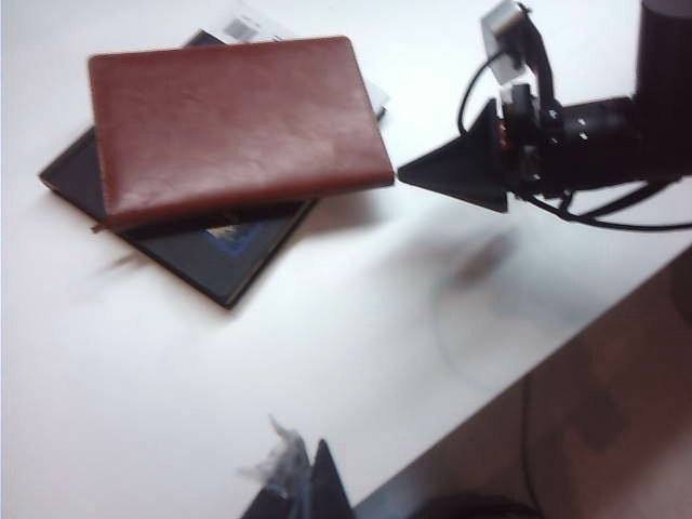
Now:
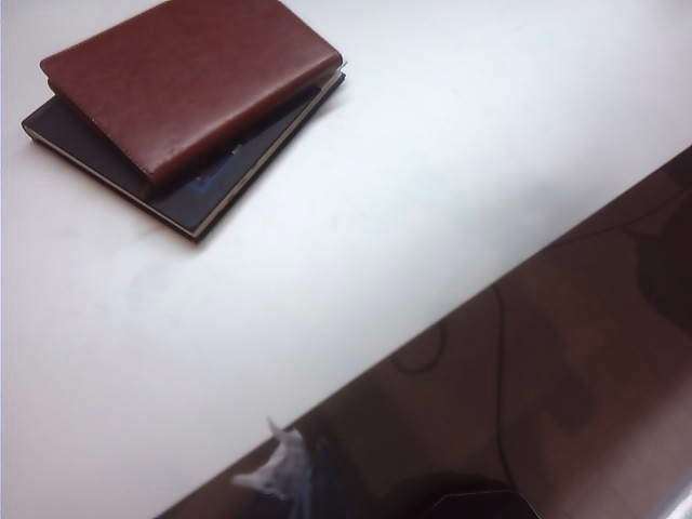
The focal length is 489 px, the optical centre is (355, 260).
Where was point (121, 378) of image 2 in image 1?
[144, 468]
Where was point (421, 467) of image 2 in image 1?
[443, 487]
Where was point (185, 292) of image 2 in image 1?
[213, 367]
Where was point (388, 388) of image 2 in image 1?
hidden
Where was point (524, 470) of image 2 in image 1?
[550, 494]
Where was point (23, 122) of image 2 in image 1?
[40, 174]
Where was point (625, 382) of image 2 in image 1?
[658, 403]
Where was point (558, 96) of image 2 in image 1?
hidden
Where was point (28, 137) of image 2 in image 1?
[45, 188]
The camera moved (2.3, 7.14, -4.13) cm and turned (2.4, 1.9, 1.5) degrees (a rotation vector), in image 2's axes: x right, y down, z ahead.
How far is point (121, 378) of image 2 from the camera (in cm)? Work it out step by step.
Same point in image 1: (144, 468)
Lens distortion: small
Corrected for the turn = (144, 468) rotated by (-2.4, -1.9, -1.5) degrees = (126, 502)
Shift in y = 502 − 378 = 124 px
Pixels from centre = 502 − 260 = 242 px
Depth = (focal length × move down − pixels from centre × move ahead) ÷ shift = (489 × 7.14 − 242 × (-4.13)) ÷ 124 = (3491.46 − (-999.46)) ÷ 124 = 4490.92 ÷ 124 = 36.2 cm
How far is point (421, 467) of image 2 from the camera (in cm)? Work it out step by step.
Same point in image 1: (443, 487)
Lens distortion: small
Corrected for the turn = (443, 487) rotated by (-2.4, -1.9, -1.5) degrees = (434, 509)
Shift in y = 509 − 467 = 42 px
Pixels from centre = 509 − 260 = 249 px
Depth = (focal length × move down − pixels from centre × move ahead) ÷ shift = (489 × 7.14 − 249 × (-4.13)) ÷ 42 = (3491.46 − (-1028.37)) ÷ 42 = 4519.83 ÷ 42 = 107.6 cm
